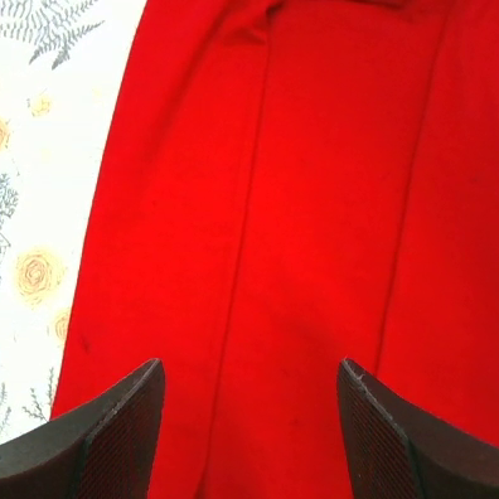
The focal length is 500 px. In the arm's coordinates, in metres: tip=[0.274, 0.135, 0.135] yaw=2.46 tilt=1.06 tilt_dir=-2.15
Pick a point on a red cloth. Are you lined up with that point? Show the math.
Red cloth: at (335, 175)
Spot straight below the gripper: (292, 382)
Error right in the picture ≈ 0.025 m
Error up in the picture ≈ 0.115 m
Picture right, in the arm's axes = (cos(yaw), sin(yaw)) = (cos(2.46), sin(2.46)) = (-0.777, 0.630)
Picture up, in the arm's axes = (-sin(yaw), cos(yaw)) = (-0.630, -0.777)
Move = error right × picture right + error up × picture up = 0.025 × (-0.777, 0.630) + 0.115 × (-0.630, -0.777) = (-0.092, -0.074) m
Target = tip + move = (0.274, 0.135) + (-0.092, -0.074) = (0.182, 0.061) m
Distance to move = √((-0.092)² + (-0.074)²) = 0.118 m
Lined up (within 0.02 m)? 0.118 ≥ 0.02, so no
